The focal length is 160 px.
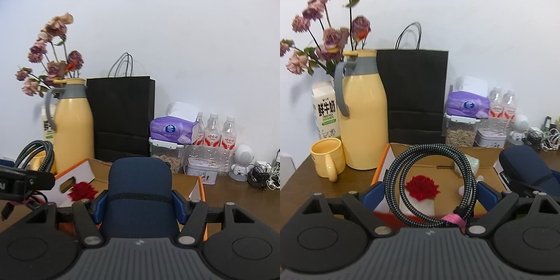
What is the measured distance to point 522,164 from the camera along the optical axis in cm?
16.6

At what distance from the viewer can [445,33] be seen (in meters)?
0.500

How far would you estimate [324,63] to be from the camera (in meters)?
0.426

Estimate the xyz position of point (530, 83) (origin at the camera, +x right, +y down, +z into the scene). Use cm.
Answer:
(49.3, -26.0, 56.8)

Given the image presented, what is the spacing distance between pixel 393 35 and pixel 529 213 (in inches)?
24.96

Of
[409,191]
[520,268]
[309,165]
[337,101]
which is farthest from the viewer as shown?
[309,165]

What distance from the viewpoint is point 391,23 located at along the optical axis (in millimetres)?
480

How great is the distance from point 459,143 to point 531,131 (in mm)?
389

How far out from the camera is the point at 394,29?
49.3cm

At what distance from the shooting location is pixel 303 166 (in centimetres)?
41.4

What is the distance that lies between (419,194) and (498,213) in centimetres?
21.6

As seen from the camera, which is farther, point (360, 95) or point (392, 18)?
point (392, 18)

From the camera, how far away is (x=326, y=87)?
43.8 centimetres

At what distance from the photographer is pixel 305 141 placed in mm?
679

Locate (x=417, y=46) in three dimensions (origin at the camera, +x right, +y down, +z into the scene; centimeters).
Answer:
(-1.2, -33.0, 49.7)

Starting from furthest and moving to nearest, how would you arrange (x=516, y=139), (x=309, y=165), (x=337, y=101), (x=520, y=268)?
(x=516, y=139), (x=309, y=165), (x=337, y=101), (x=520, y=268)

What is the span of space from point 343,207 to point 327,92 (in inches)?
18.40

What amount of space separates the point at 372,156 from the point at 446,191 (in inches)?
8.36

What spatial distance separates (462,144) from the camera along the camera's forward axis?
0.539 meters

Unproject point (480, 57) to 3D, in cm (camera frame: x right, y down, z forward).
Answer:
(22.7, -32.5, 53.5)

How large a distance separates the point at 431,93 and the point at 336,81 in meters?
0.291

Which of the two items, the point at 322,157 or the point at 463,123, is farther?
the point at 463,123

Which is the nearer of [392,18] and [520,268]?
[520,268]
